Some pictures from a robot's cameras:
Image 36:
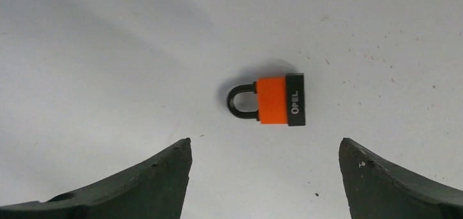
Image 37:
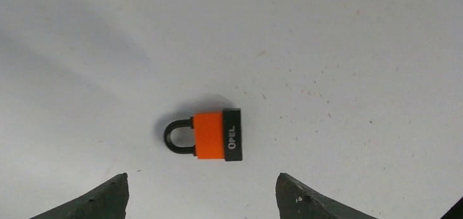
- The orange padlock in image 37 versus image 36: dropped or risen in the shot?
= dropped
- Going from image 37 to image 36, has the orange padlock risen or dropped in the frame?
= risen
